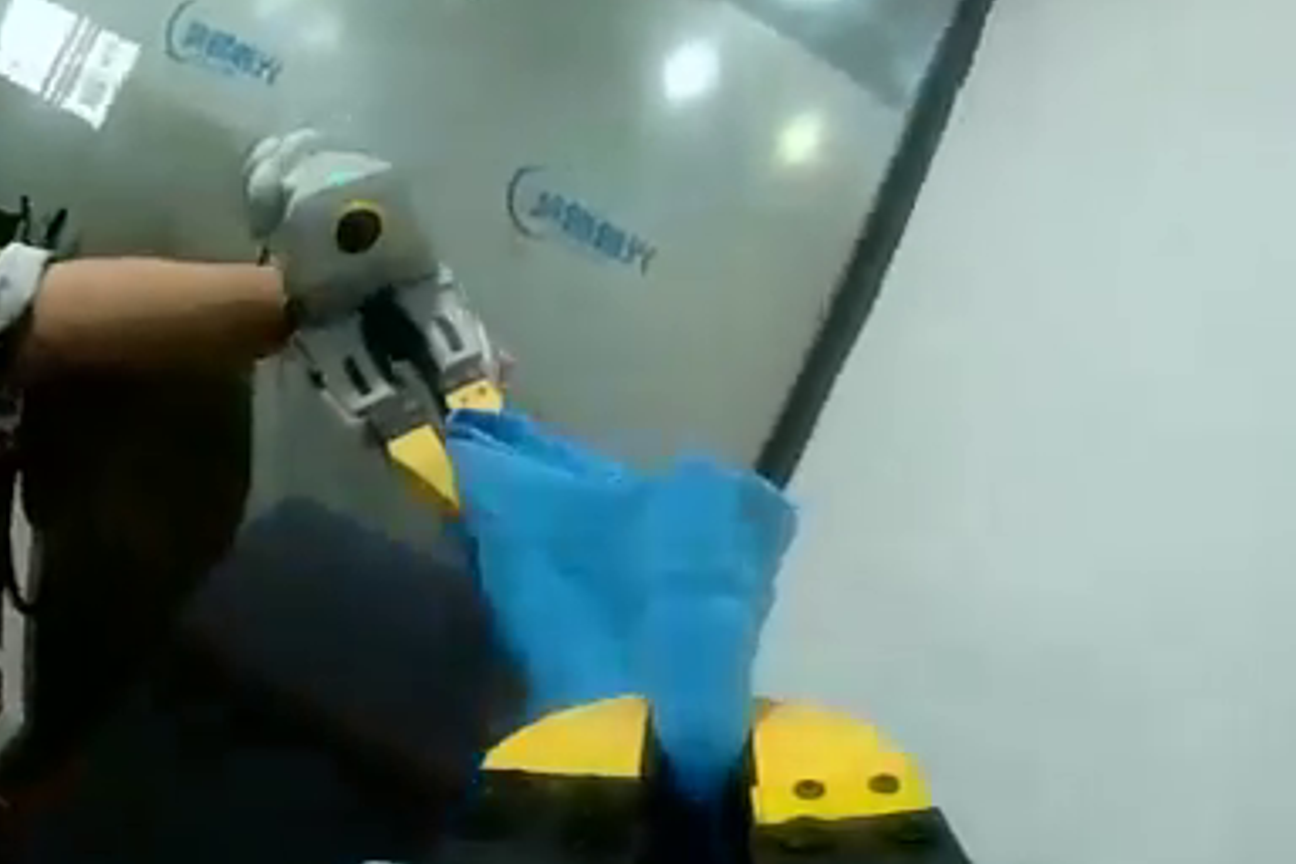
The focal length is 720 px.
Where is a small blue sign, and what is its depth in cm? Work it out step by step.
Location: (548, 214)
Endpoints: (509, 186), (627, 266)
Apparent span = √((627 − 509)² + (266 − 186)²) = 143 px
Real span ≈ 21.5 cm
Depth = focal length × real span / apparent span = 720 × 21.5 / 143 = 108.3 cm
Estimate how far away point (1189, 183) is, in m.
0.615
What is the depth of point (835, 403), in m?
1.130
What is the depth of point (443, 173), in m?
0.969
